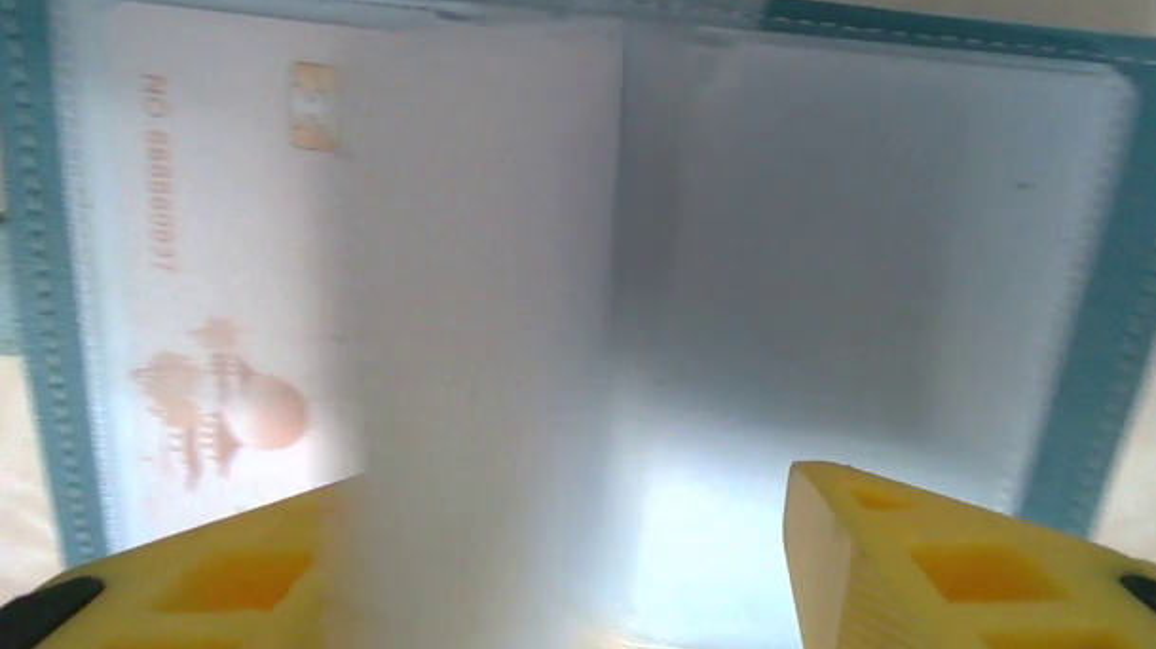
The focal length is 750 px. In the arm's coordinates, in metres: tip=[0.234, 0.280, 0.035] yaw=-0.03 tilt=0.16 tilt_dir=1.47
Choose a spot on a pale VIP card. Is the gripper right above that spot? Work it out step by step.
Pale VIP card: at (230, 412)
Going straight down, the gripper lands at: (609, 404)
Offset right in the picture: about -0.059 m
Offset up in the picture: about -0.001 m
Picture right, in the arm's axes = (cos(yaw), sin(yaw)) = (cos(-0.03), sin(-0.03)) = (1.000, -0.030)
Picture up, in the arm's axes = (-sin(yaw), cos(yaw)) = (0.030, 1.000)
Move = offset right * picture right + offset up * picture up = -0.059 * (1.000, -0.030) + (-0.001) * (0.030, 1.000) = (-0.059, 0.001) m
Target = tip + move = (0.234, 0.280) + (-0.059, 0.001) = (0.175, 0.281) m
Length of the move = sqrt((-0.059)^2 + 0.001^2) = 0.059 m
Lined up (within 0.02 m)? 0.059 >= 0.02, so no
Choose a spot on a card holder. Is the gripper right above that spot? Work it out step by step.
Card holder: at (386, 217)
Going straight down, the gripper lands at: (609, 404)
Offset right in the picture: about -0.031 m
Offset up in the picture: about 0.031 m
Picture right, in the arm's axes = (cos(yaw), sin(yaw)) = (cos(-0.03), sin(-0.03)) = (1.000, -0.030)
Picture up, in the arm's axes = (-sin(yaw), cos(yaw)) = (0.030, 1.000)
Move = offset right * picture right + offset up * picture up = -0.031 * (1.000, -0.030) + 0.031 * (0.030, 1.000) = (-0.030, 0.032) m
Target = tip + move = (0.234, 0.280) + (-0.030, 0.032) = (0.204, 0.312) m
Length of the move = sqrt((-0.030)^2 + 0.032^2) = 0.044 m
Lined up (within 0.02 m)? 0.044 >= 0.02, so no
